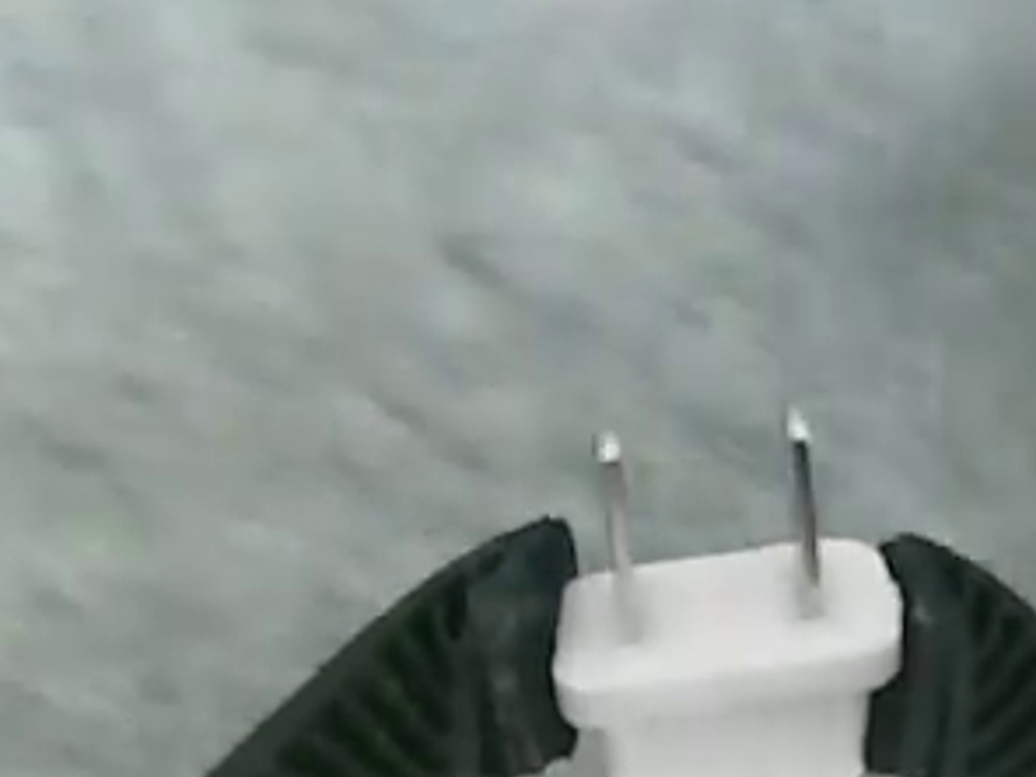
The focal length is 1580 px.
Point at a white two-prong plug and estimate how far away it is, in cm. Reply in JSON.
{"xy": [722, 677], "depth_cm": 11.3}
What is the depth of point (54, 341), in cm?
16.2
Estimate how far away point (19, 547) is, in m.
0.170
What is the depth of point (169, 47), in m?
0.151
